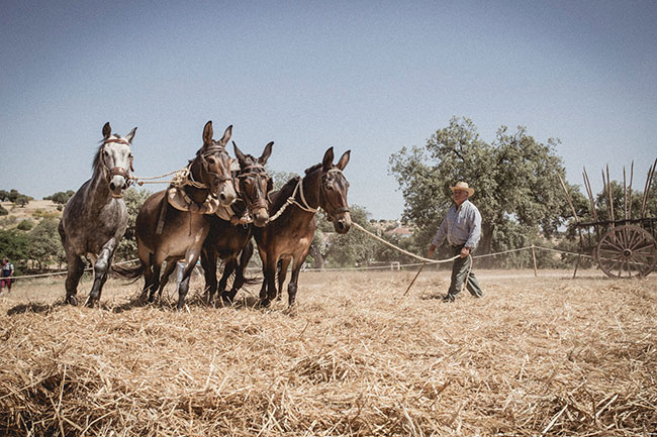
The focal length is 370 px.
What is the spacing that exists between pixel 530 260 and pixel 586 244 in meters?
31.9

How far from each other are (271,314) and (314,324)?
0.63m

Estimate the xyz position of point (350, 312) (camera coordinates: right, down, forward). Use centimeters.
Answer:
(27, 115, 459)

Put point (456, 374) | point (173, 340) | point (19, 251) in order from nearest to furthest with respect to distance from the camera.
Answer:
point (456, 374) < point (173, 340) < point (19, 251)

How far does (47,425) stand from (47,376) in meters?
0.26

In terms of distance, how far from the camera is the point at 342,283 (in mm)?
11180

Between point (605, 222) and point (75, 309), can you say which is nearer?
point (75, 309)

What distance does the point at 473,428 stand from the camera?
1918mm

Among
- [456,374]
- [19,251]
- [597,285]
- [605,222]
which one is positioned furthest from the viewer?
[19,251]

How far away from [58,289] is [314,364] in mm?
14754

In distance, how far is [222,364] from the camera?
2539 millimetres

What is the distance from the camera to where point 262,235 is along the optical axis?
559 centimetres

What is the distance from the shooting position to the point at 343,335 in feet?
11.2

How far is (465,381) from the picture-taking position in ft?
8.04

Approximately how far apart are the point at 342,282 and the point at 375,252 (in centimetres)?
5032

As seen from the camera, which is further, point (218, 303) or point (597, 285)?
point (597, 285)

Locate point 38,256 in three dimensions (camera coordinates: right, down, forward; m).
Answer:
(-20.68, 2.74, 26.72)

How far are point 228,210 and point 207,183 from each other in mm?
526

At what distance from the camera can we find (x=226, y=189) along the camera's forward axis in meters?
4.30

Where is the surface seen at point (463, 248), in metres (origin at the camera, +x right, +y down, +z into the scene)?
(2.39, 0.54, 6.64)

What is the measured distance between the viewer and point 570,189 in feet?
122

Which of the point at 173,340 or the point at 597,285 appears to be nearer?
the point at 173,340

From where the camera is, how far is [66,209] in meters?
4.66
